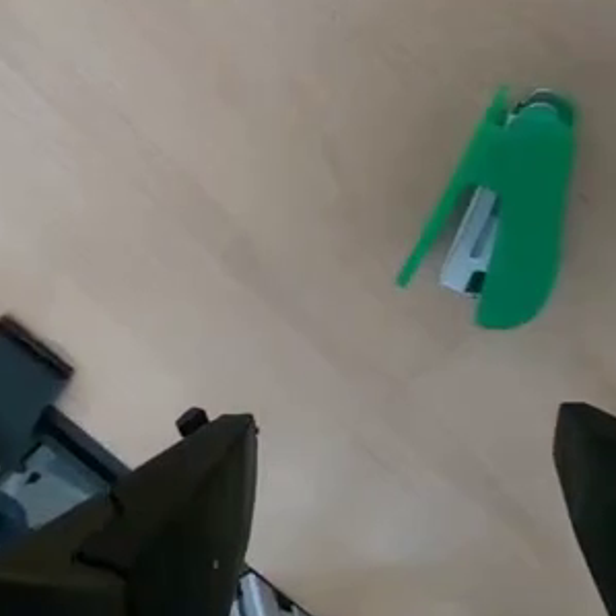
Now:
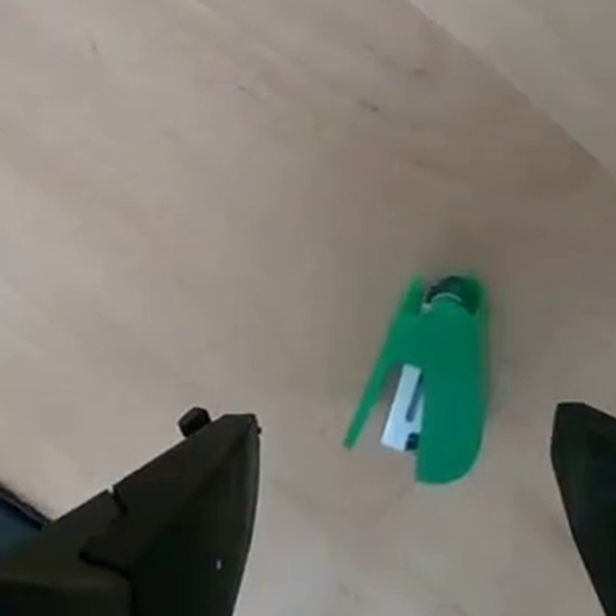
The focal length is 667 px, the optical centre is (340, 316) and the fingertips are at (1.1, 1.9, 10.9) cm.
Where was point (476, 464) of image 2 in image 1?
[544, 309]
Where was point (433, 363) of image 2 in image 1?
[509, 191]
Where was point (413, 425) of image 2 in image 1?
[479, 261]
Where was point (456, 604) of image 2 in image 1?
[493, 476]
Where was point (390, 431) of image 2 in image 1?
[451, 268]
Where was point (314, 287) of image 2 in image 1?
[382, 96]
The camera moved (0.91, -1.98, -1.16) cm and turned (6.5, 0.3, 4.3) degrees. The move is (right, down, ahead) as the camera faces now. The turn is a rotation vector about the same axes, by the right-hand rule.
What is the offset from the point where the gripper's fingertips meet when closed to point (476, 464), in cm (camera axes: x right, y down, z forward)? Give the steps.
Same point in image 1: (544, 309)
Lens distortion: small
Without the rotation = (544, 309) rotated by (-6.5, -0.3, -4.3) degrees = (543, 370)
Disparity in y = 370 - 464 = -94 px
Pixels from centre = 370 - 316 = 54 px
Depth = (focal length * move down - pixels from centre * move ahead) / disparity = (667 * (-1.98) - 54 * (-1.16)) / (-94) = (-1320.66 - (-62.64)) / (-94) = -1258.02 / (-94) = 13.4 cm
Right of the camera = (x - centre x) * depth / focal length = (476 - 340) * 13.4 / 667 = 2.7 cm
Down from the camera = (y - centre y) * depth / focal length = (464 - 316) * 13.4 / 667 = 3.0 cm
Offset = (right, down, depth) - fingertips = (2.7, 3.0, 13.4) - (1.1, 1.9, 10.9) = (1.6, 1.1, 2.5) cm
Between the fingers? no
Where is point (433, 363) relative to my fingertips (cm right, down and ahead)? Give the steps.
Same point in image 1: (509, 191)
Lens distortion: small
Without the rotation = (509, 191) rotated by (-6.5, -0.3, -4.3) degrees = (496, 256)
Disparity in y = 256 - 363 = -107 px
Pixels from centre = 256 - 316 = -60 px
Depth = (focal length * move down - pixels from centre * move ahead) / disparity = (667 * (-1.98) - (-60) * (-1.16)) / (-107) = (-1320.66 - 69.6) / (-107) = -1390.26 / (-107) = 13.0 cm
Right of the camera = (x - centre x) * depth / focal length = (433 - 340) * 13.0 / 667 = 1.8 cm
Down from the camera = (y - centre y) * depth / focal length = (363 - 316) * 13.0 / 667 = 0.9 cm
Offset = (right, down, depth) - fingertips = (1.8, 0.9, 13.0) - (1.1, 1.9, 10.9) = (0.7, -1.0, 2.1) cm
Between the fingers? no
